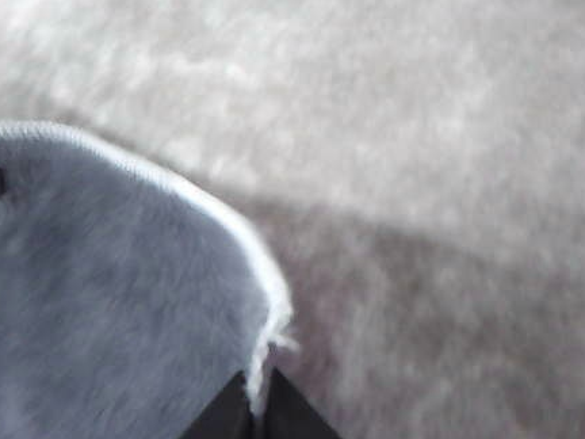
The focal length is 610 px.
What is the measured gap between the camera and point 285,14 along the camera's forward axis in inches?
7.01

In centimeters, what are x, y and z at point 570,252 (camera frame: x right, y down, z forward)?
(5.1, 0.6, 11.6)

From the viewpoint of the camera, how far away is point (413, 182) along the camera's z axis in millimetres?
140

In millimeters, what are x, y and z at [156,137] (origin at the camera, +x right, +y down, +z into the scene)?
(-46, -28, 206)

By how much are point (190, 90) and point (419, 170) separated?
0.300 ft

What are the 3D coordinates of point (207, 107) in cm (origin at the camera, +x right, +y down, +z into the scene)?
(-2.6, -3.5, 19.1)

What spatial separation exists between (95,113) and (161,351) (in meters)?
0.105

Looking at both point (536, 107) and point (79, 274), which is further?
point (79, 274)

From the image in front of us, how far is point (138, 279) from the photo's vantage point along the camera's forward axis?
0.630ft

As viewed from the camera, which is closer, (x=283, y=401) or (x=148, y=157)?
(x=283, y=401)

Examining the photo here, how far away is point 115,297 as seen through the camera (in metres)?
0.198

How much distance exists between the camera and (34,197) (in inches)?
9.28

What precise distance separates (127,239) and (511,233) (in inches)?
4.86

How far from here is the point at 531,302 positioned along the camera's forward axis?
0.387 ft

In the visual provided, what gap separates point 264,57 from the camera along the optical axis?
180mm

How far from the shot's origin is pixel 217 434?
0.306 ft

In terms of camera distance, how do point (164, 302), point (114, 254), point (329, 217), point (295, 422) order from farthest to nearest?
point (114, 254), point (164, 302), point (329, 217), point (295, 422)

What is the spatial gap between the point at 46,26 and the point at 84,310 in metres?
0.145

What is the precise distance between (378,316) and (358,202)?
1.10 inches

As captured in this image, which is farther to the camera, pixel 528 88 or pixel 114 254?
pixel 114 254

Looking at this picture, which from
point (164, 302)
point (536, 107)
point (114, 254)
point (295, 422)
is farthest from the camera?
point (114, 254)

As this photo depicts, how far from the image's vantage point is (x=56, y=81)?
0.857ft

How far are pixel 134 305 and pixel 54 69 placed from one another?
129 millimetres
